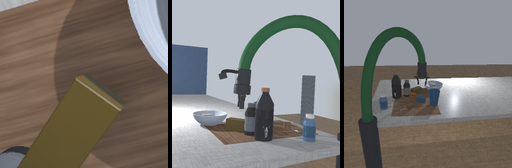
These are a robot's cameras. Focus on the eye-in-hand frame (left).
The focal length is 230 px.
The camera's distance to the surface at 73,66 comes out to 21 centimeters.
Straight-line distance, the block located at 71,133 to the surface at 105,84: 6 centimeters.
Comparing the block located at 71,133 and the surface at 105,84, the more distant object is the surface at 105,84.
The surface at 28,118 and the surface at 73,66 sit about 6 centimeters from each other.
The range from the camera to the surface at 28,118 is 22 centimeters.
